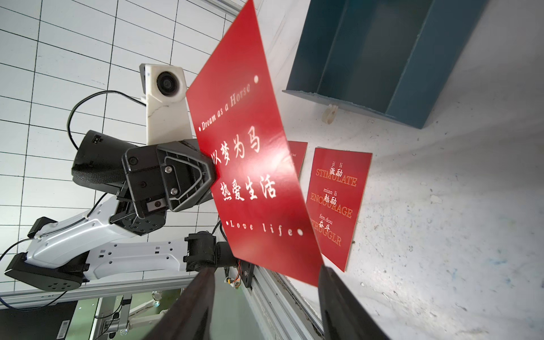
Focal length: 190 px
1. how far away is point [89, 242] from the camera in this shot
33.0 centimeters.
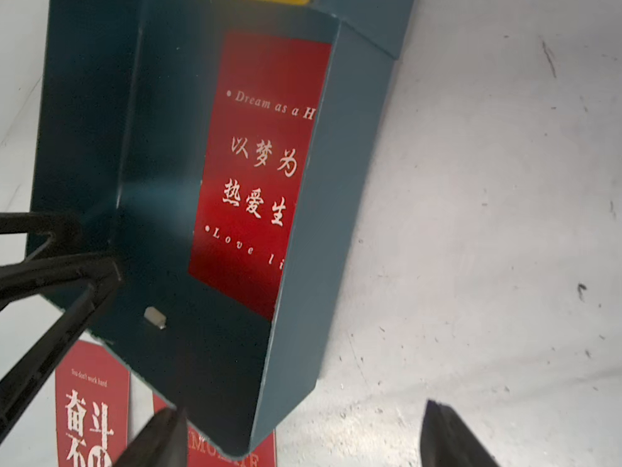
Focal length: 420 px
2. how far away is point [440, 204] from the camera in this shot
19.2 centimeters.
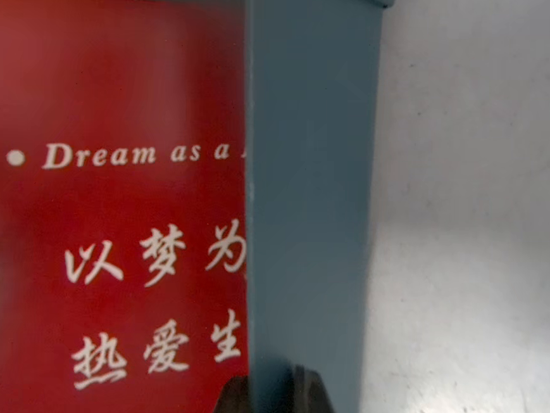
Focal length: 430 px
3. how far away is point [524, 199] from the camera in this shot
10.6 centimeters.
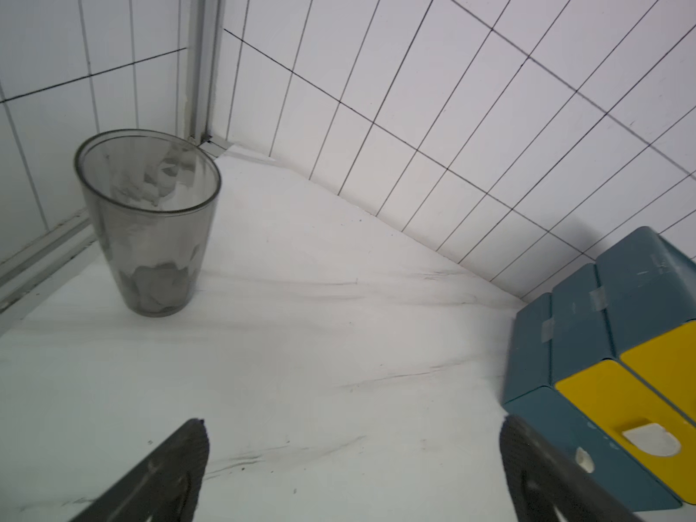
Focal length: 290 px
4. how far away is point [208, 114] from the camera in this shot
48.2 centimeters.
